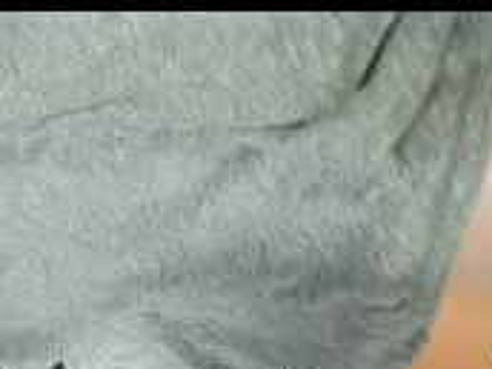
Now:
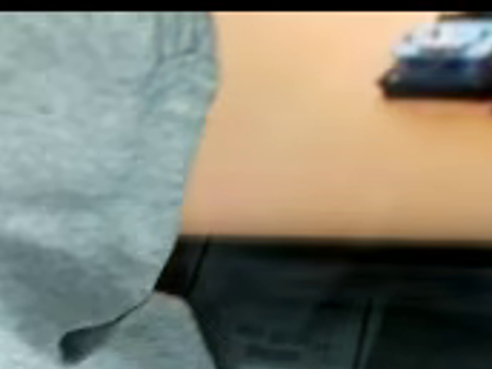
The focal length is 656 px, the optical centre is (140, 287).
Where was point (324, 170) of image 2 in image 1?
out of view
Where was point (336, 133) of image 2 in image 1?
out of view
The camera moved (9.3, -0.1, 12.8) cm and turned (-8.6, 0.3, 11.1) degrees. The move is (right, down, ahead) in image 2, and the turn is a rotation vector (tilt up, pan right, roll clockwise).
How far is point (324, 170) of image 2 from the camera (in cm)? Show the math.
Match in image 1: out of view, so can't triangulate
Estimated depth ≈ 14.2 cm
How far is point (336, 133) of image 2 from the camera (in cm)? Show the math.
Match in image 1: out of view, so can't triangulate
Estimated depth ≈ 13.5 cm
